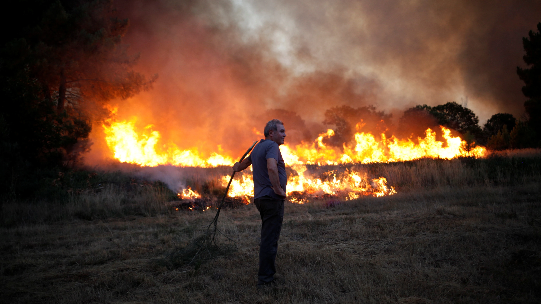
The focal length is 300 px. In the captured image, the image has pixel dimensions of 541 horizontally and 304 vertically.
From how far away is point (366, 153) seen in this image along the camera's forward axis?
2673 centimetres

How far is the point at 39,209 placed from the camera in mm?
9539

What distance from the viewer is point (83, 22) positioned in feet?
49.6

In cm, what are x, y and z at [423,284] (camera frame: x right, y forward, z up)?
(183, 362, -159)

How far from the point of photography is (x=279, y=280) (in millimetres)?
4012

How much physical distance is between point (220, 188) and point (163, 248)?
25.0ft

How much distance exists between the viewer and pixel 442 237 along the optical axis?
529cm

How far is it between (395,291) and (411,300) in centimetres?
25

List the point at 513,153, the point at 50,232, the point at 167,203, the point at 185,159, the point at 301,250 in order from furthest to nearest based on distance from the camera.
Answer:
the point at 185,159 → the point at 513,153 → the point at 167,203 → the point at 50,232 → the point at 301,250

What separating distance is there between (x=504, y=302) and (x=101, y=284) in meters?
4.89

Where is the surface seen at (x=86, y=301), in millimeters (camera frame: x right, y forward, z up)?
(-2274, 3746, -1851)

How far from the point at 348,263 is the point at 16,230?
27.5ft

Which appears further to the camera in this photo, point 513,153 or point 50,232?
point 513,153

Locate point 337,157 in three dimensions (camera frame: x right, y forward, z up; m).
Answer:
(6.82, 30.86, -0.55)

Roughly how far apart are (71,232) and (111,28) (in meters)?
14.4

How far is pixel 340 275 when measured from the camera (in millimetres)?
4055

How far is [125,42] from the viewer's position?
74.5ft

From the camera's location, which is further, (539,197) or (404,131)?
(404,131)

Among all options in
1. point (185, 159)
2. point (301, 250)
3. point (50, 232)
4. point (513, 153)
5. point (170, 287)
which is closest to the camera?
point (170, 287)

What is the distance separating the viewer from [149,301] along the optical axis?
3676 millimetres

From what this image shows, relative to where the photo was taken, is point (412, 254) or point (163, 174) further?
point (163, 174)

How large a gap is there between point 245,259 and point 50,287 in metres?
2.75

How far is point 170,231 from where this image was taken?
7246 mm
